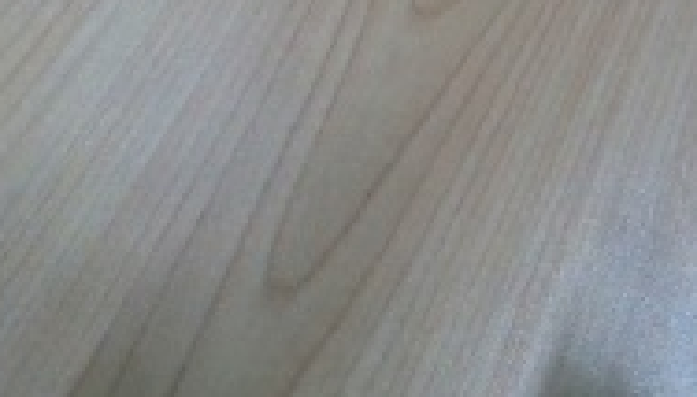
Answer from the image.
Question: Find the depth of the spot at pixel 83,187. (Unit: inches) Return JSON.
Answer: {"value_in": 4.8}

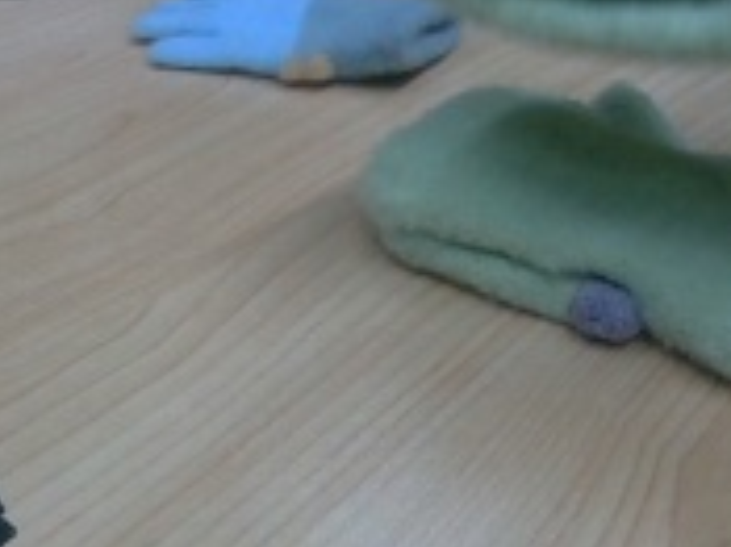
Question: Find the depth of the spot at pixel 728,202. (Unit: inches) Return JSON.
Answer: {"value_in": 8.2}

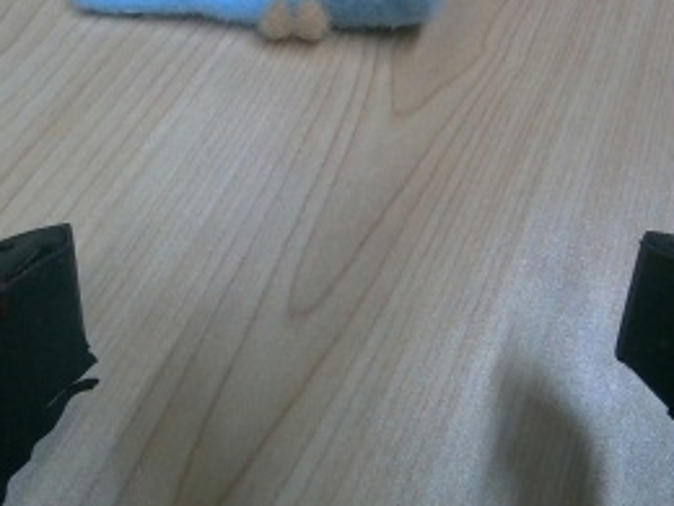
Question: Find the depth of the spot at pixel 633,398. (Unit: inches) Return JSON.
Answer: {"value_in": 4.3}

